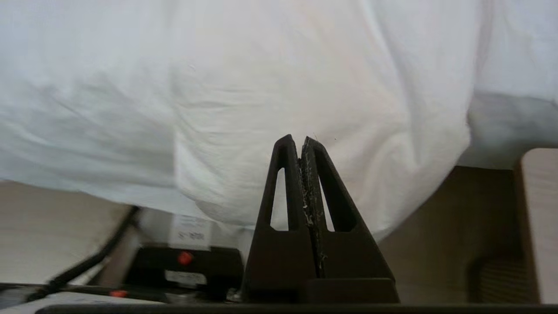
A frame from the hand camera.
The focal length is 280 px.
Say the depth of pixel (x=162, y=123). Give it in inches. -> ~16.7 in
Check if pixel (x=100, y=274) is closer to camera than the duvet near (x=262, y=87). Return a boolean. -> false
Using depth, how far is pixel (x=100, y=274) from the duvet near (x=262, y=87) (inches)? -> ~25.7 in
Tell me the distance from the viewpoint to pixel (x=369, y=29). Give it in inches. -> ~10.6 in
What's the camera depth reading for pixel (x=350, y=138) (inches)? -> ~11.5 in
